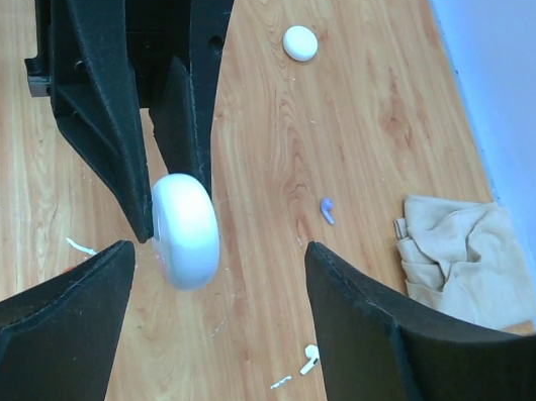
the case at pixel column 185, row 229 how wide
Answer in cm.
2.6
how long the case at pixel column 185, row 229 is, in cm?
4.9
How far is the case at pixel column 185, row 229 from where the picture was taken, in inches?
6.0
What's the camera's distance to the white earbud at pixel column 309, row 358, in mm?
430
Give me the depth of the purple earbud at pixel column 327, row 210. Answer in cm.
49.0
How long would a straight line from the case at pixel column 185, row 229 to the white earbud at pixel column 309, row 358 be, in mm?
336
